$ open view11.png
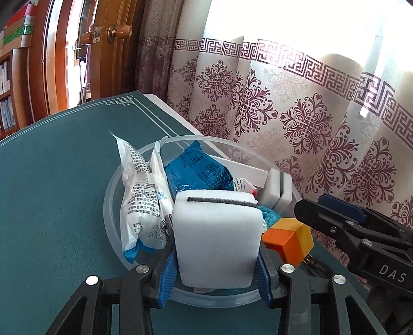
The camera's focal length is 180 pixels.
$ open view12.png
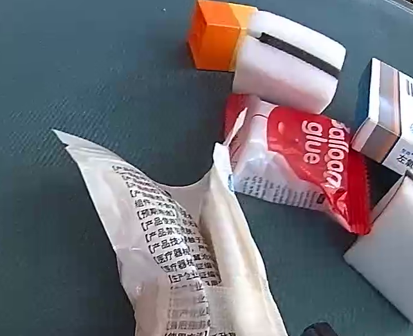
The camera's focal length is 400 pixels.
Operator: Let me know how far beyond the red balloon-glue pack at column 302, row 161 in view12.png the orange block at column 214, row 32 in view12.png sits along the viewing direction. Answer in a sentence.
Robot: The range offset of the orange block at column 214, row 32 in view12.png beyond the red balloon-glue pack at column 302, row 161 in view12.png is 53mm.
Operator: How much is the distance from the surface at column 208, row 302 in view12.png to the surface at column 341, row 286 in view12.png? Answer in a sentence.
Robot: From the surface at column 208, row 302 in view12.png to the surface at column 341, row 286 in view12.png it is 81mm.
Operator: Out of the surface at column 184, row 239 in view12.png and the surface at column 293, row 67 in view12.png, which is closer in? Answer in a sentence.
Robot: Looking at the surface at column 184, row 239 in view12.png and the surface at column 293, row 67 in view12.png, what sits nearer the lens is the surface at column 184, row 239 in view12.png.
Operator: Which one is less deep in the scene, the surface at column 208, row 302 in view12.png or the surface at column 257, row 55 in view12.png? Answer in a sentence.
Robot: Comparing how far the surface at column 208, row 302 in view12.png and the surface at column 257, row 55 in view12.png are from the camera, the nearer is the surface at column 208, row 302 in view12.png.
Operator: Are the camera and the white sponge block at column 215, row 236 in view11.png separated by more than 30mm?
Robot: Yep.
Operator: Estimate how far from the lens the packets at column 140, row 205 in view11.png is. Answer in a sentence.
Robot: The distance from the camera to the packets at column 140, row 205 in view11.png is 120mm.
